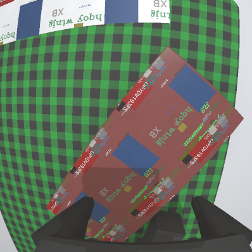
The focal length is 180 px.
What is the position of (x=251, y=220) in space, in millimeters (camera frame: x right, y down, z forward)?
(155, 120, 166)

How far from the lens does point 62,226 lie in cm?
7.0

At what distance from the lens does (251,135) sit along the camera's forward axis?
147 millimetres

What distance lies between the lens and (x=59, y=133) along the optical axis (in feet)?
0.53

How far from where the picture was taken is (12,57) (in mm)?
152

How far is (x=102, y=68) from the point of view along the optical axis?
14.7 centimetres

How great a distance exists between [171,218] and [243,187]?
0.282 ft

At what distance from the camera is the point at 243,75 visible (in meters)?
0.14

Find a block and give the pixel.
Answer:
(164, 228)

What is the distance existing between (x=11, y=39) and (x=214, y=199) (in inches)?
10.65

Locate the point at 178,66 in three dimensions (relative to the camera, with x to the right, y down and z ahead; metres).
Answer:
(0.036, -0.042, 0.120)

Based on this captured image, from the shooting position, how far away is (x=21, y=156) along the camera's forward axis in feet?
0.56

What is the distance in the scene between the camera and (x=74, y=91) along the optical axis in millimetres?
153

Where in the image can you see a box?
(148,148)

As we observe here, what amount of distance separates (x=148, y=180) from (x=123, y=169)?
0.02 m
